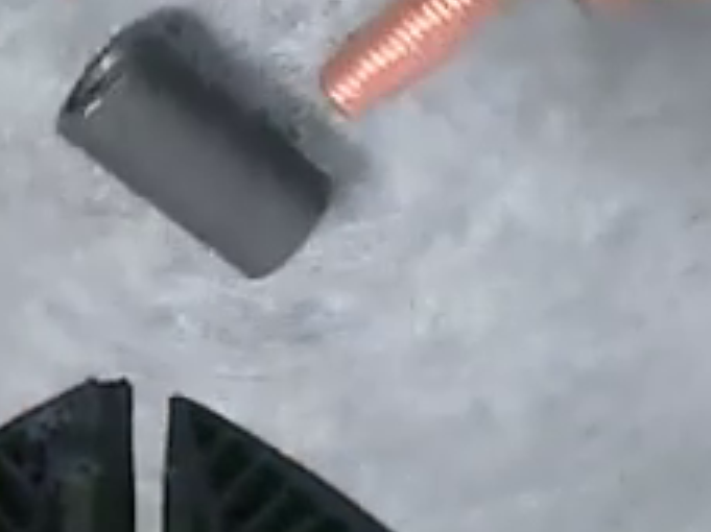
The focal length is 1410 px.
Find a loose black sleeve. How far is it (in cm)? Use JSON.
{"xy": [205, 142], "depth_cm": 17.9}
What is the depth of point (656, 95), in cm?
18.9
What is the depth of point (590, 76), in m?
0.188
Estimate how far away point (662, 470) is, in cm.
22.3
